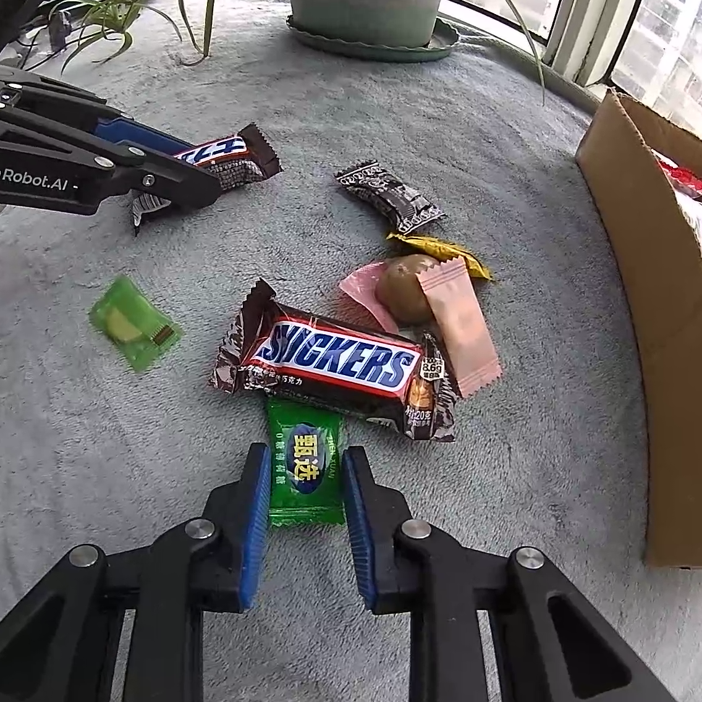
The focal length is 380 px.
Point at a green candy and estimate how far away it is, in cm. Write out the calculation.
Pixel: (304, 434)
Edge pixels: (303, 405), (307, 523)
Size in the image = sqrt((307 - 303)**2 + (523 - 405)**2) = 118 px
True size ~ 3.9 cm
Distance from the camera = focal length * true size / size in the image = 380 * 3.9 / 118 = 12.6 cm
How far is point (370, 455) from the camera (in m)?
0.13
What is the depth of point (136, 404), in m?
0.14
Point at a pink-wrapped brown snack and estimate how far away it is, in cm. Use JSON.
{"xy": [448, 291], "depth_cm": 12.7}
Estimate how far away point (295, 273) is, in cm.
15.3
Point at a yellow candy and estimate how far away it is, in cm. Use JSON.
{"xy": [435, 247], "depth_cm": 13.3}
